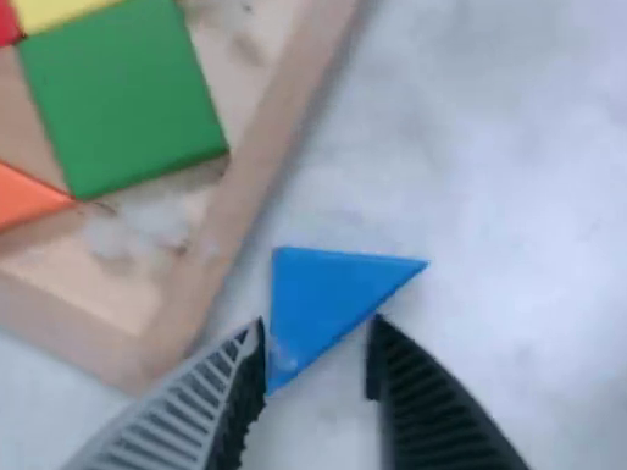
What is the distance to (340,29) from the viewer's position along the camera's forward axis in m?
0.12

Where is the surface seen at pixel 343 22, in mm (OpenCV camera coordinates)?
(6, -45, 117)

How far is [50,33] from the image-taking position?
0.12m

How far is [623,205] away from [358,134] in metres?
0.06

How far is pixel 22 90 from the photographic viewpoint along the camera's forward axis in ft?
0.39

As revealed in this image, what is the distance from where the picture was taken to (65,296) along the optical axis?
129mm

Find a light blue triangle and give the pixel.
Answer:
(328, 297)

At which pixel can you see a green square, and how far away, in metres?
(121, 88), 0.118 metres

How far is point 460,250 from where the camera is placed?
0.412 feet

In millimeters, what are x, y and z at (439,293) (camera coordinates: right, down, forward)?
(29, 13, 127)

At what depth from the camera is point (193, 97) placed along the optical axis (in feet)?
0.39

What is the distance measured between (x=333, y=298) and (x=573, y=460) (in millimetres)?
70

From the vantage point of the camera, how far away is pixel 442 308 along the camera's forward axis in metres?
0.13

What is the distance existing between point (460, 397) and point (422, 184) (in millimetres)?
48

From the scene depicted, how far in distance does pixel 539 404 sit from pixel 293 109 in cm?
8.7

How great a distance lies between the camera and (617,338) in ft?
0.41
